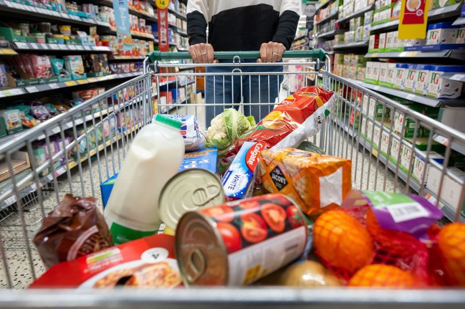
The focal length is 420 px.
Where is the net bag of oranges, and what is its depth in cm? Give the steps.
Location: (379, 239)
Edges: (313, 238), (457, 263)
Size in pixels = √((457 - 313)² + (263 - 238)²) = 146 px
Actual size ≈ 15.5 cm
Distance from the camera = focal length × actual size / size in pixels = 420 × 15.5 / 146 = 44.6 cm
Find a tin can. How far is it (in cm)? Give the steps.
Location: (239, 241)
Edges: (176, 257), (305, 222)
Size in pixels = √((305 - 176)² + (257 - 222)²) = 134 px
Actual size ≈ 13.2 cm
Distance from the camera = focal length × actual size / size in pixels = 420 × 13.2 / 134 = 41.4 cm
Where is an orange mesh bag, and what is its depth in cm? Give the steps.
Location: (396, 229)
Edges: (359, 190), (431, 283)
Size in pixels = √((431 - 359)² + (283 - 190)²) = 118 px
Actual size ≈ 12.6 cm
Distance from the camera = focal length × actual size / size in pixels = 420 × 12.6 / 118 = 44.8 cm
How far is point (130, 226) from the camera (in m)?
0.544
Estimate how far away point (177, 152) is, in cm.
56.6
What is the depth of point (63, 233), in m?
0.476
